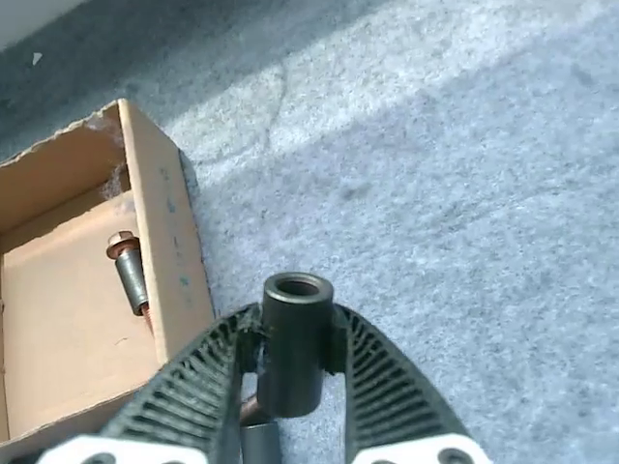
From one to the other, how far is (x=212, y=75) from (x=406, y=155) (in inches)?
5.79

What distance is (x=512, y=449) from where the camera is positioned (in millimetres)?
180

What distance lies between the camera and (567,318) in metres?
0.188

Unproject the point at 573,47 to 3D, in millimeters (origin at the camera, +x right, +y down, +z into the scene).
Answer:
(129, -95, 223)

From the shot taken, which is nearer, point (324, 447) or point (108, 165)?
point (324, 447)

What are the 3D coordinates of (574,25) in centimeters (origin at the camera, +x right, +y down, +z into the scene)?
(13.2, -10.8, 22.7)

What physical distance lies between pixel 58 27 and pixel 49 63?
0.036 meters

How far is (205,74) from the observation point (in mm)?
295

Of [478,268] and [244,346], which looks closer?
[244,346]

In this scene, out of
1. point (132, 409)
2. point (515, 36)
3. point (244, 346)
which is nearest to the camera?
point (132, 409)

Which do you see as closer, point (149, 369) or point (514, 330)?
point (514, 330)

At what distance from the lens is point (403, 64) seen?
0.251 m

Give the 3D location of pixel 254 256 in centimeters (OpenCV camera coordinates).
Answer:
(-3.6, 1.3, 24.2)

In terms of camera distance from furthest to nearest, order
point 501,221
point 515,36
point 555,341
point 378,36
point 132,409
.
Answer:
point 378,36
point 515,36
point 501,221
point 555,341
point 132,409

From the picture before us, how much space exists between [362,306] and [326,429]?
0.059 metres

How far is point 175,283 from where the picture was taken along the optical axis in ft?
0.681

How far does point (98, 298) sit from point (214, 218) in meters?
0.085

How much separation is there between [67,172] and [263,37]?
15.1 cm

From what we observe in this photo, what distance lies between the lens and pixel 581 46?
222 millimetres

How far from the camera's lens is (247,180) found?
0.259 meters

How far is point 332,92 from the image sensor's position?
25.9 cm

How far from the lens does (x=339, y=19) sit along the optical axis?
274mm

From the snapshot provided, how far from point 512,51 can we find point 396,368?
0.204 m
